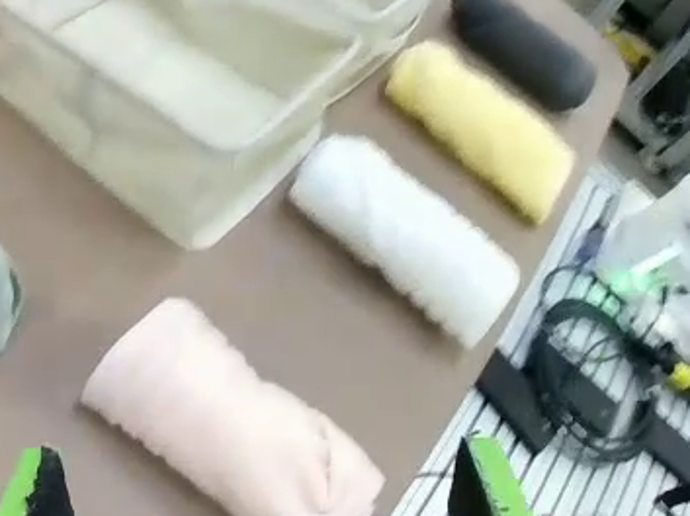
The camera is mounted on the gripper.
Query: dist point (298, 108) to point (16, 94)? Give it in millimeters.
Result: 258
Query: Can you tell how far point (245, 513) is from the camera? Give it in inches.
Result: 19.0
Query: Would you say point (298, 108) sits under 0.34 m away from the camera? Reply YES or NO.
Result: NO.
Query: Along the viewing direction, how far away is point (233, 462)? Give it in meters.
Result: 0.477
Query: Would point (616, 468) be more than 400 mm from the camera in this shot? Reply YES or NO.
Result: YES.
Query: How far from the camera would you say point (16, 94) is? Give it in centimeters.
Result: 57.6
